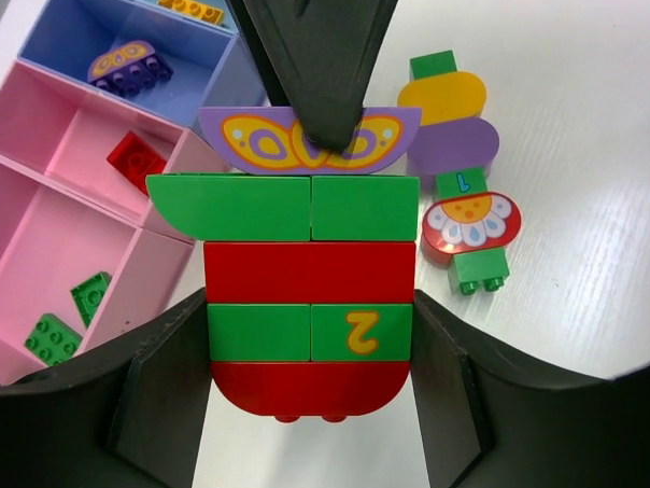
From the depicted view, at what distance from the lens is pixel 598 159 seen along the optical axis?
30.7 centimetres

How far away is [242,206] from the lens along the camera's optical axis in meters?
0.122

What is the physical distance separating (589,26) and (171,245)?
1.203ft

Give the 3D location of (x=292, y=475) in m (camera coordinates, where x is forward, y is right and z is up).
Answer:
(0.308, -0.024, -0.170)

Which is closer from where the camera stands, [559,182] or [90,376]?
[90,376]

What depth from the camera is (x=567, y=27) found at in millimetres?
328

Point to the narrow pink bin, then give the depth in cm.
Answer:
(81,133), 38.7 cm

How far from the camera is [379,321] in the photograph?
0.130 m

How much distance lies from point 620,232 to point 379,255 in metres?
0.259

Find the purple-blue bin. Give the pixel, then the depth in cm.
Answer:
(81, 31), 36.3 cm

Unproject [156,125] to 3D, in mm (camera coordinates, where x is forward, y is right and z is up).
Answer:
(314, -125, 88)

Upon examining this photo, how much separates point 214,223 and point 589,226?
28.5cm

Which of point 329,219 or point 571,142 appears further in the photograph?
point 571,142

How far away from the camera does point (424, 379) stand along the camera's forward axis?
11.7 cm

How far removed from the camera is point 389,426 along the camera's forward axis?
0.302 metres

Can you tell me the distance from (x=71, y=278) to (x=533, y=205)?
38.2 centimetres

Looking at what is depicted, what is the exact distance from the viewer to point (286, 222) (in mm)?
123

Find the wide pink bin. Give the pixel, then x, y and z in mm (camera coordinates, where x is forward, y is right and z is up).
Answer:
[26, 258], at (375, -265, -13)

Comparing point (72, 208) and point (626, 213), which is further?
point (72, 208)

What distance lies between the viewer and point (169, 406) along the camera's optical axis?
0.329ft
